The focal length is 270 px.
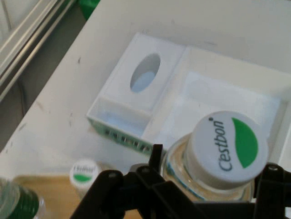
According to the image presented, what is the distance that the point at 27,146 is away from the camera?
20.99 inches

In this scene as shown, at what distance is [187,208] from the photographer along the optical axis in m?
0.098

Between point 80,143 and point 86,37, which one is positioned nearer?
point 80,143

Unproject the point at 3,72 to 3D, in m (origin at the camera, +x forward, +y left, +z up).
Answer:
(0.644, 0.329, 0.085)

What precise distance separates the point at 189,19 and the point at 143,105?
0.937 ft

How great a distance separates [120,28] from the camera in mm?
645

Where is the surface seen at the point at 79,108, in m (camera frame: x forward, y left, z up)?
(0.558, 0.135, 0.002)

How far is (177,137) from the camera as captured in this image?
1.635 ft

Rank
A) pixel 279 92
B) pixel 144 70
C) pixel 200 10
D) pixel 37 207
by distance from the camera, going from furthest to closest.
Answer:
pixel 200 10, pixel 144 70, pixel 279 92, pixel 37 207

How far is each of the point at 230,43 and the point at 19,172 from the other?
1.604 feet

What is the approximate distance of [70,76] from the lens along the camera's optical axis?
0.599 meters

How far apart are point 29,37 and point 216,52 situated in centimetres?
45.2

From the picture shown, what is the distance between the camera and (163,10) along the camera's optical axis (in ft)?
2.138

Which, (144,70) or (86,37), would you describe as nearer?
(144,70)

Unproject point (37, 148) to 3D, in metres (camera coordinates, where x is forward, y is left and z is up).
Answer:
(0.529, 0.208, -0.074)

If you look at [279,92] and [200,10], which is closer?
[279,92]

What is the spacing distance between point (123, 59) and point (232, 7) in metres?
0.302

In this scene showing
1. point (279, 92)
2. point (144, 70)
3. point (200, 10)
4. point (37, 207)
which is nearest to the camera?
point (37, 207)

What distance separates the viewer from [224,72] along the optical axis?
0.512 m

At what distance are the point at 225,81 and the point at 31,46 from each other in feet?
1.561

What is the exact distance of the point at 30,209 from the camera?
0.423 meters

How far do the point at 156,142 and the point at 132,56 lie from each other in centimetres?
16.1

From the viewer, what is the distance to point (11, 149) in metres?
0.534
